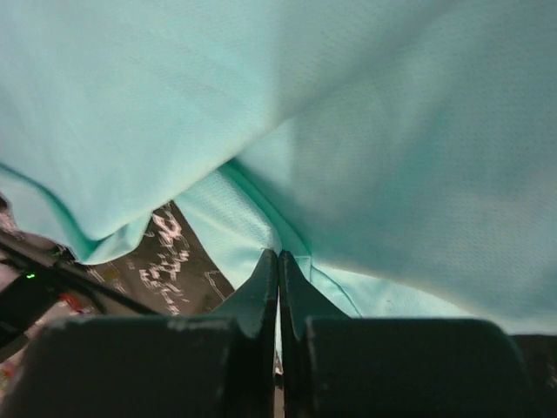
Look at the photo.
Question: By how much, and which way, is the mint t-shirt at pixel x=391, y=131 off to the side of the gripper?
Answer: right: 36 mm

